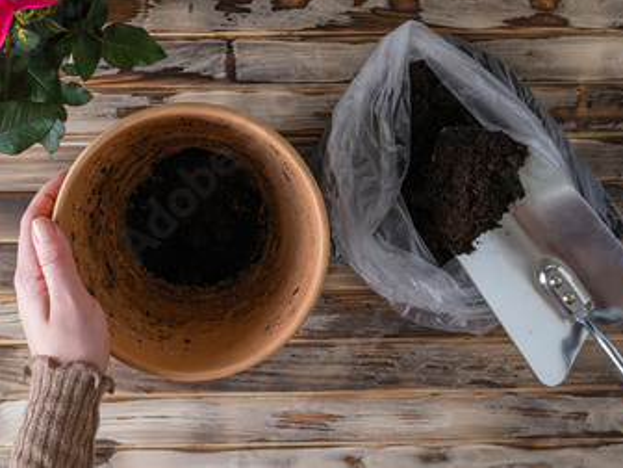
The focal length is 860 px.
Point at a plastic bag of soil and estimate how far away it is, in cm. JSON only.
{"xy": [386, 160], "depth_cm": 63.4}
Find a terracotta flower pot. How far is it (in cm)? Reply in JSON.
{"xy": [182, 309], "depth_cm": 68.2}
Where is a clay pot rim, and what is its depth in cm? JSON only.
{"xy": [299, 177], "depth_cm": 59.0}
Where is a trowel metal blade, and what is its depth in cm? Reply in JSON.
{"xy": [555, 242], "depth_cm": 64.5}
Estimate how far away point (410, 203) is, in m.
0.65
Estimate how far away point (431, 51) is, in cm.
63.8
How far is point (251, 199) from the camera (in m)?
0.70
